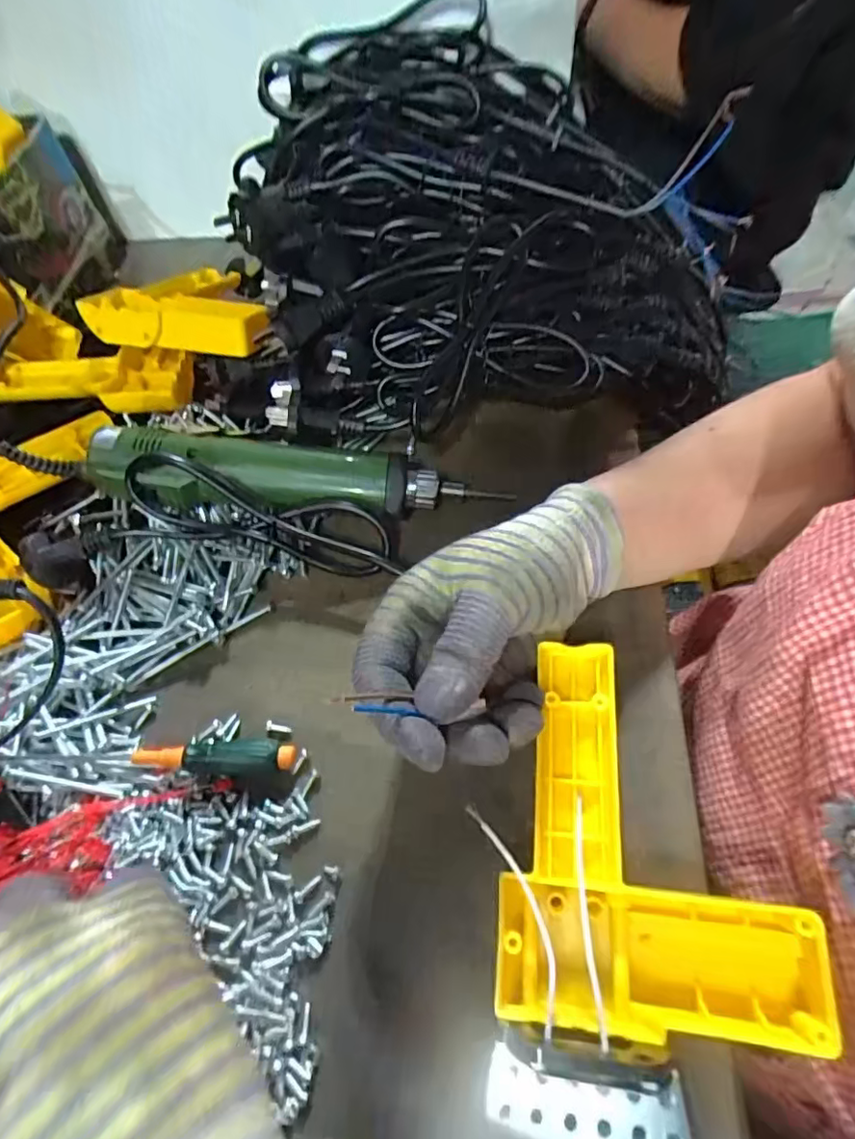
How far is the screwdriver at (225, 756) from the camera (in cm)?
27.4
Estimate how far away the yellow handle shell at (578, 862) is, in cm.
23.7
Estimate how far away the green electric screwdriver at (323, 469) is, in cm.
33.8
